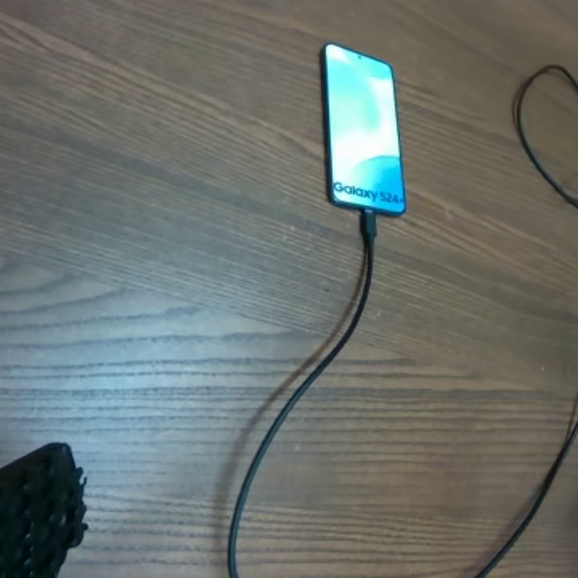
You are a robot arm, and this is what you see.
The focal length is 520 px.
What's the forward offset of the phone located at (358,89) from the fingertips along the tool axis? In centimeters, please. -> 42.9 cm
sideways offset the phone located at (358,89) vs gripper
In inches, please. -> 1.0 in right
